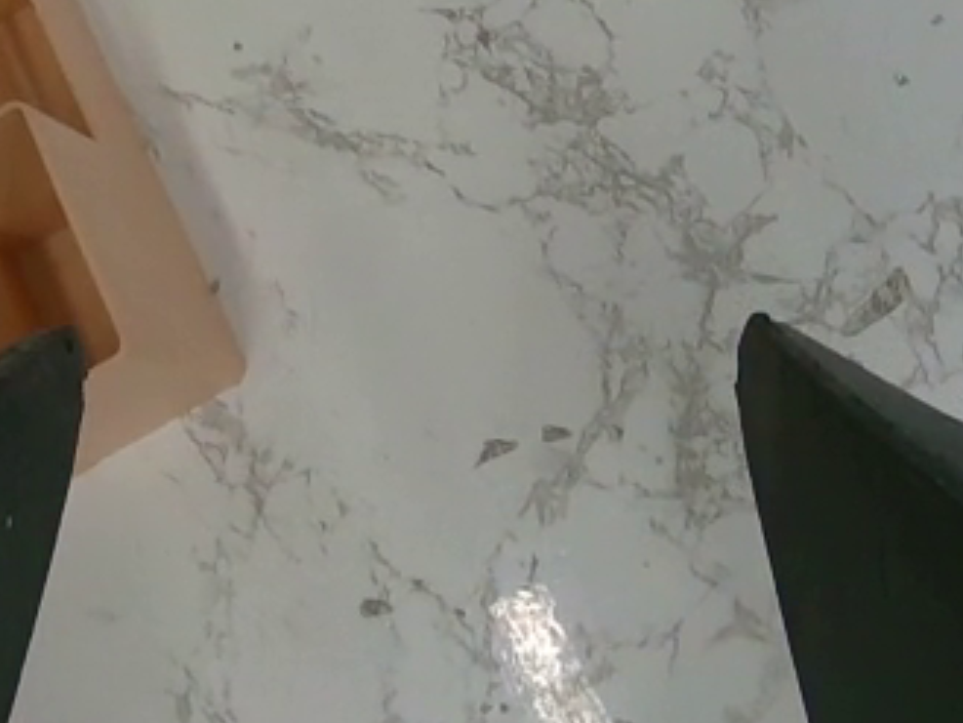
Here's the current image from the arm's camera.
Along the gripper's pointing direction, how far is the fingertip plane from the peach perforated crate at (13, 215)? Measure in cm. 16.4 cm
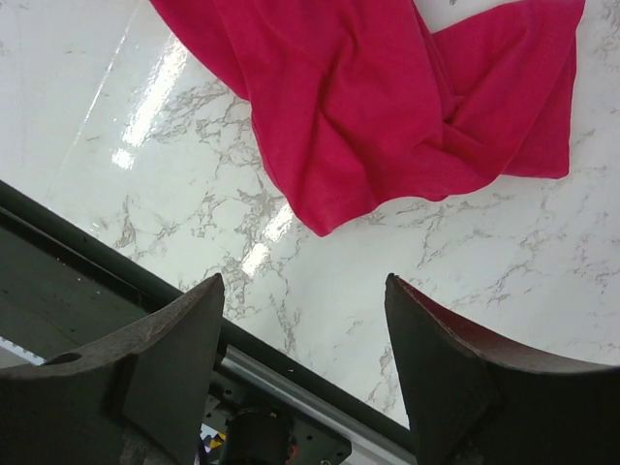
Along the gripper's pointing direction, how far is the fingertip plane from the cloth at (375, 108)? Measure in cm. 14.8 cm
